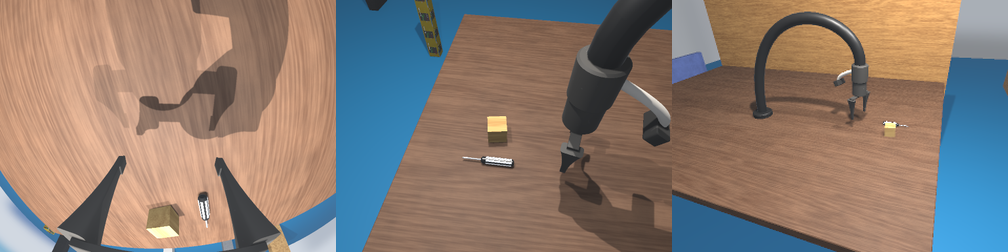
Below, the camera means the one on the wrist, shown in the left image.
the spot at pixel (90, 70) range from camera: 15 cm.
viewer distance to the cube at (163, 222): 20 cm.
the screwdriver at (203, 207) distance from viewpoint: 21 cm.
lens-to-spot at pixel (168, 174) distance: 20 cm.
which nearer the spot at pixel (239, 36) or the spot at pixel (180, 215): The spot at pixel (239, 36).
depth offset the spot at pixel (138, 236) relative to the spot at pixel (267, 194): 8 cm.
